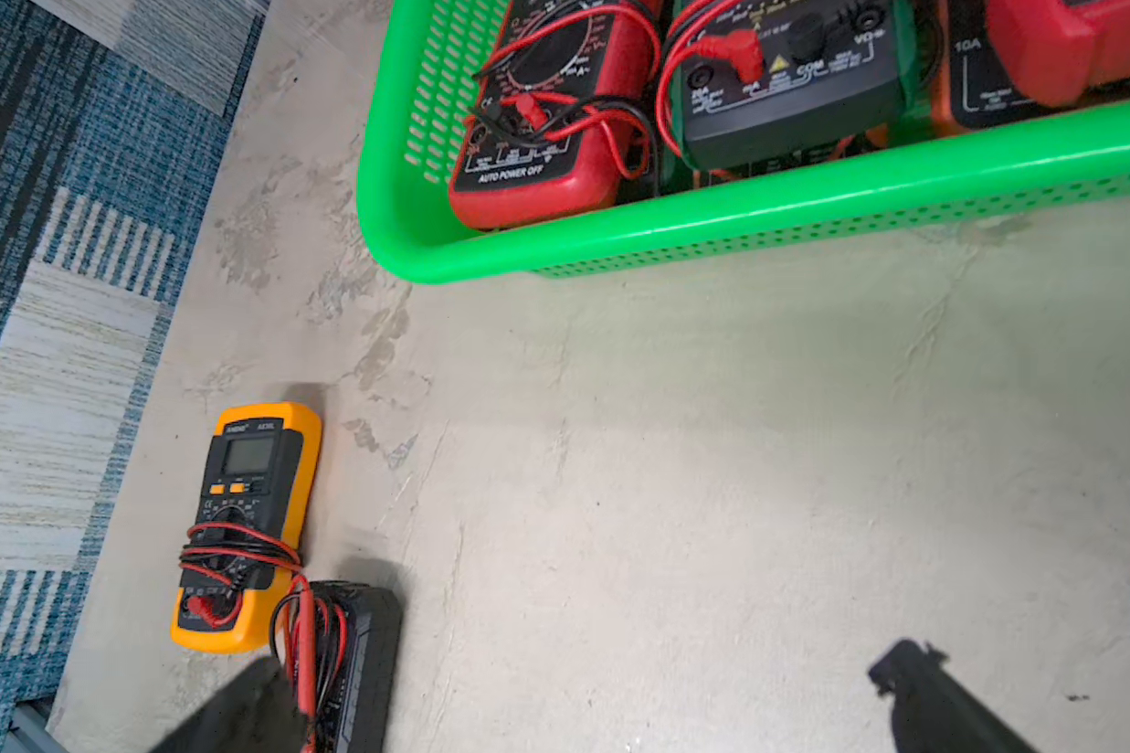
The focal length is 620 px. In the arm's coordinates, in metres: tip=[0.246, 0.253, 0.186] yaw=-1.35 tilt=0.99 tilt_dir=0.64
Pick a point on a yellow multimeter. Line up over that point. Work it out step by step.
Yellow multimeter: at (246, 516)
Going straight down, the gripper lands at: (833, 661)
Offset right in the image ≈ -0.332 m
Offset up in the image ≈ 0.068 m
Image right, in the arm's axes = (cos(yaw), sin(yaw)) = (cos(-1.35), sin(-1.35)) = (0.219, -0.976)
Image up, in the arm's axes = (-sin(yaw), cos(yaw)) = (0.976, 0.219)
Move = offset right * image right + offset up * image up = -0.332 * (0.219, -0.976) + 0.068 * (0.976, 0.219) = (-0.006, 0.339) m
New position = tip + move = (0.246, 0.253) + (-0.006, 0.339) = (0.240, 0.592) m
Length of the move = sqrt((-0.006)^2 + 0.339^2) = 0.339 m
Lined up already (within 0.02 m)? 0.339 >= 0.02, so no
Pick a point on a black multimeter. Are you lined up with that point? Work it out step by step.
Black multimeter: at (341, 714)
Going straight down, the gripper lands at: (833, 661)
Offset right in the image ≈ -0.237 m
Offset up in the image ≈ -0.028 m
Image right, in the arm's axes = (cos(yaw), sin(yaw)) = (cos(-1.35), sin(-1.35)) = (0.219, -0.976)
Image up, in the arm's axes = (-sin(yaw), cos(yaw)) = (0.976, 0.219)
Move = offset right * image right + offset up * image up = -0.237 * (0.219, -0.976) + (-0.028) * (0.976, 0.219) = (-0.079, 0.225) m
New position = tip + move = (0.246, 0.253) + (-0.079, 0.225) = (0.167, 0.478) m
Length of the move = sqrt((-0.079)^2 + 0.225^2) = 0.238 m
Lined up (within 0.02 m)? 0.238 >= 0.02, so no
